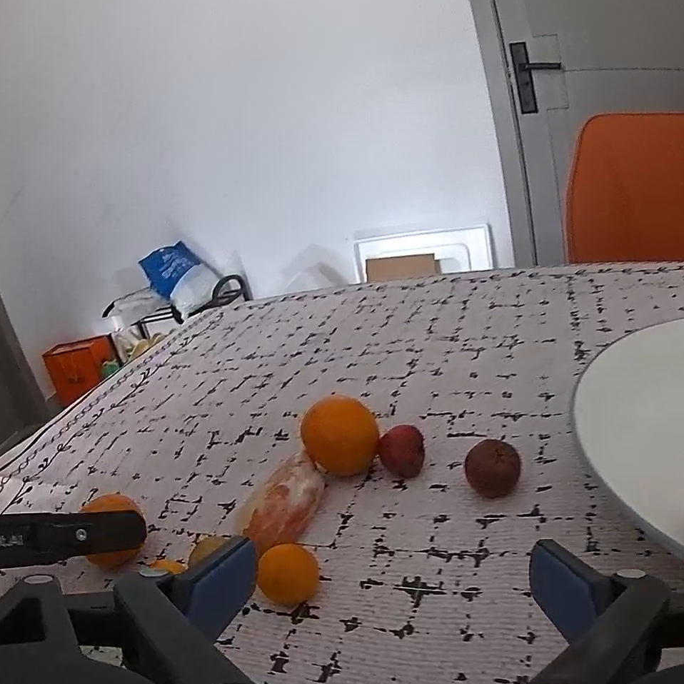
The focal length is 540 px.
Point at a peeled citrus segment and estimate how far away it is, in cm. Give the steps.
Pixel: (282, 500)
Edge pixels: (262, 487), (308, 525)
Apparent size = sqrt((308 - 262)^2 + (525 - 487)^2) = 60 px
Real size ≈ 2.7 cm
Distance = focal length * real size / apparent size = 540 * 2.7 / 60 = 24.3 cm
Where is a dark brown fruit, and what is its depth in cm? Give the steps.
Pixel: (493, 468)
Edge pixels: (472, 447), (514, 489)
Apparent size = sqrt((514 - 472)^2 + (489 - 447)^2) = 59 px
Real size ≈ 2.6 cm
Distance = focal length * real size / apparent size = 540 * 2.6 / 59 = 23.8 cm
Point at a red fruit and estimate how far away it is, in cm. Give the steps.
Pixel: (402, 450)
Edge pixels: (401, 425), (401, 479)
Apparent size = 479 - 425 = 54 px
Real size ≈ 2.6 cm
Distance = focal length * real size / apparent size = 540 * 2.6 / 54 = 26.0 cm
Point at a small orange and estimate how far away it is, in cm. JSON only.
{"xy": [289, 573], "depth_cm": 19.8}
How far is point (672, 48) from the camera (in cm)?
116.4
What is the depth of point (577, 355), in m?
0.328
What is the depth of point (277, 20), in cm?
140.6
